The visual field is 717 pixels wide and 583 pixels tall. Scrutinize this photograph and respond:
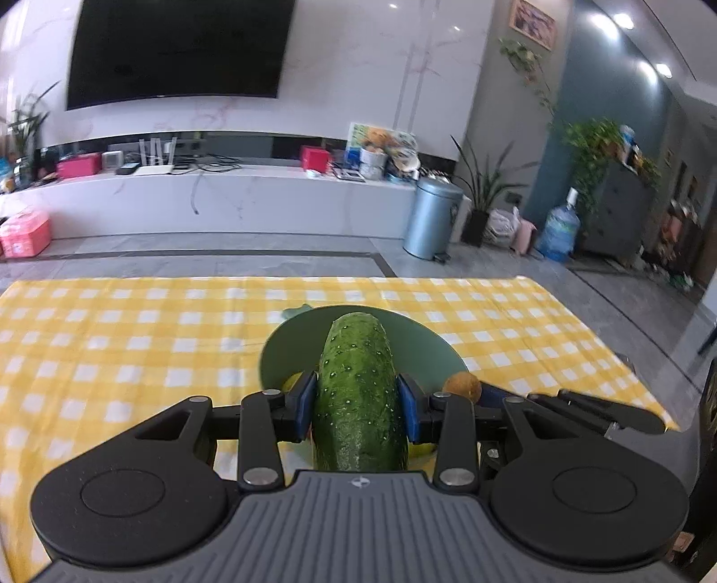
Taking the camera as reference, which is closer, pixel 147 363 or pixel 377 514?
pixel 377 514

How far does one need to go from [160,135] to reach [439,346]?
1812 millimetres

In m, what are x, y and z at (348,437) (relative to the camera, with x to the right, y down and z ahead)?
(-0.004, 0.046, 0.105)

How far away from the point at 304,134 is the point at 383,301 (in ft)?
4.873

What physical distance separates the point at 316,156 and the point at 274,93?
0.423 metres

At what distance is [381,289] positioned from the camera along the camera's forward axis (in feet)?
1.865

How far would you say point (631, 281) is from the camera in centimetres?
247.0

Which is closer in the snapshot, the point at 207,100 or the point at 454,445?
the point at 454,445

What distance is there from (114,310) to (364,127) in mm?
1691

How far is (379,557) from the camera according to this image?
0.041 m

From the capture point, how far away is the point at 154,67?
110.8cm

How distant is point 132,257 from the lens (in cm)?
124.6

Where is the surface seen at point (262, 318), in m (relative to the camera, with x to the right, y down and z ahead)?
(-0.132, 0.026, 0.443)

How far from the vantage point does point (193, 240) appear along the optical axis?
4.817 feet

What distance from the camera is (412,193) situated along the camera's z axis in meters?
1.769

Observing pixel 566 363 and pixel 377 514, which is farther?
pixel 566 363

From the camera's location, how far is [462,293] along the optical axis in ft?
2.009
